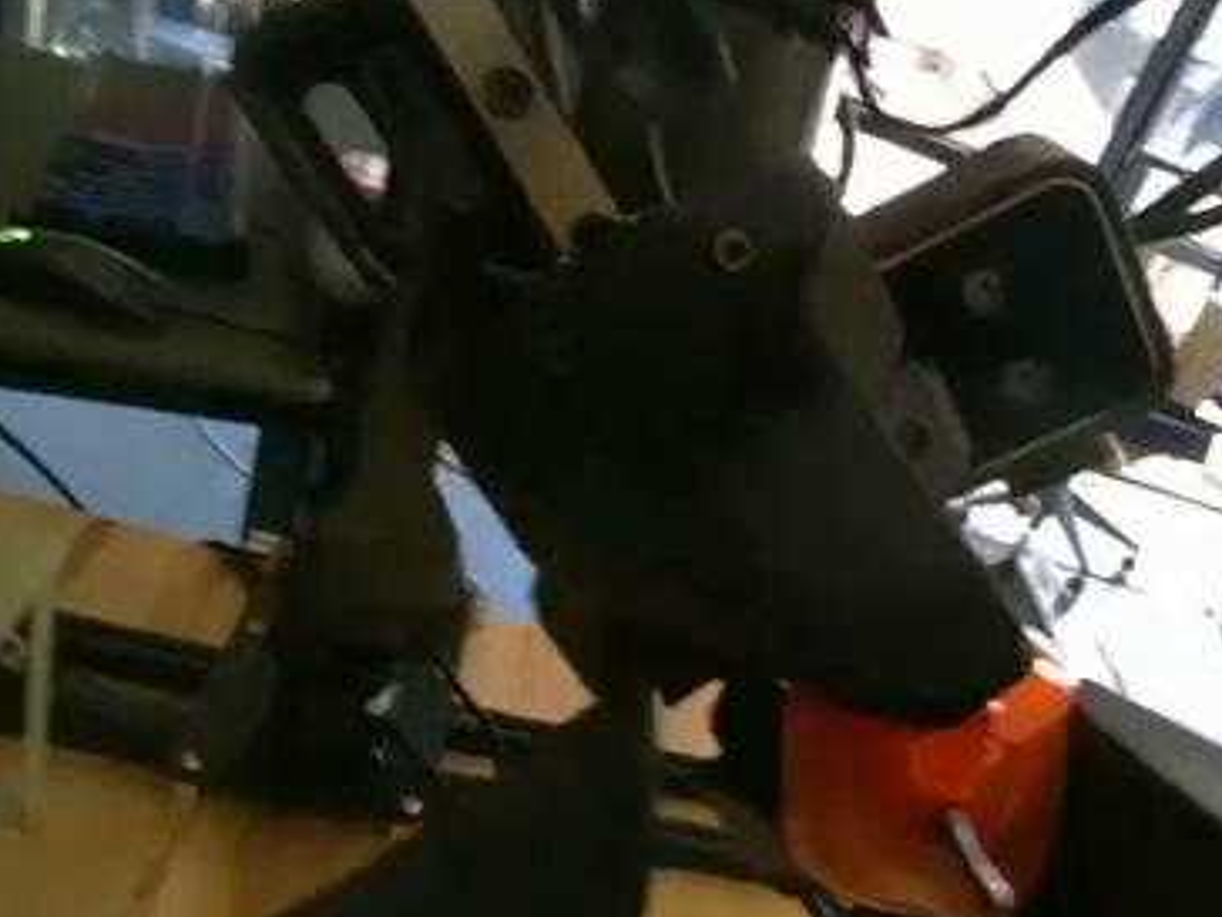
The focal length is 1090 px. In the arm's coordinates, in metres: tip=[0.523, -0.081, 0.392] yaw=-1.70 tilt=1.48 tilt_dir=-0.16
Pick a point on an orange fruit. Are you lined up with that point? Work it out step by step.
Orange fruit: at (931, 791)
Where the gripper would land, going straight down: (870, 716)
Offset right in the picture ≈ 0.005 m
Offset up in the picture ≈ -0.012 m
Picture right, in the arm's axes = (cos(yaw), sin(yaw)) = (cos(-1.70), sin(-1.70)) = (-0.129, -0.992)
Picture up, in the arm's axes = (-sin(yaw), cos(yaw)) = (0.992, -0.129)
Move = offset right * picture right + offset up * picture up = 0.005 * (-0.129, -0.992) + (-0.012) * (0.992, -0.129) = (-0.013, -0.003) m
New position = tip + move = (0.523, -0.081) + (-0.013, -0.003) = (0.510, -0.084) m
Length of the move = sqrt((-0.013)^2 + (-0.003)^2) = 0.013 m
Lined up (within 0.02 m)? 0.013 < 0.02, so yes
